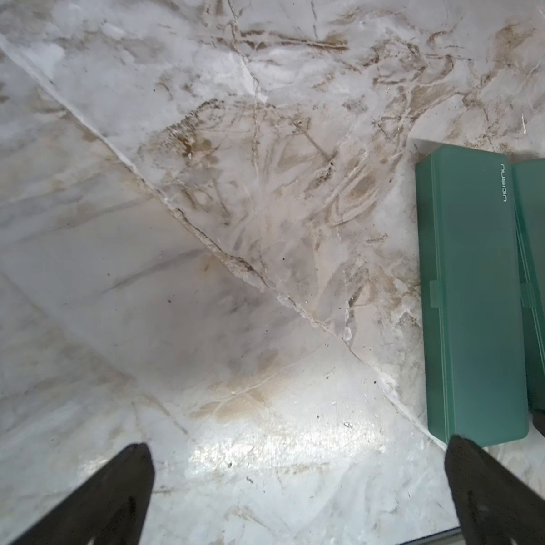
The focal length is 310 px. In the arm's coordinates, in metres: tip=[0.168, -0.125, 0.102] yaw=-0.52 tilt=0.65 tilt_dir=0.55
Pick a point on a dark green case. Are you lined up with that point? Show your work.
Dark green case: pixel (466, 225)
Spot straight below the gripper: (245, 388)
Gap right in the image ≈ 0.145 m
Gap up in the image ≈ 0.097 m
Image right, in the arm's axes = (cos(yaw), sin(yaw)) = (cos(-0.52), sin(-0.52)) = (0.868, -0.497)
Image up, in the arm's axes = (-sin(yaw), cos(yaw)) = (0.497, 0.868)
Move = gap right × image right + gap up × image up = 0.145 × (0.868, -0.497) + 0.097 × (0.497, 0.868) = (0.174, 0.012) m
New position = tip + move = (0.168, -0.125) + (0.174, 0.012) = (0.342, -0.113) m
Length of the move = √(0.174² + 0.012²) = 0.174 m
Lined up (within 0.02 m)? 0.174 ≥ 0.02, so no
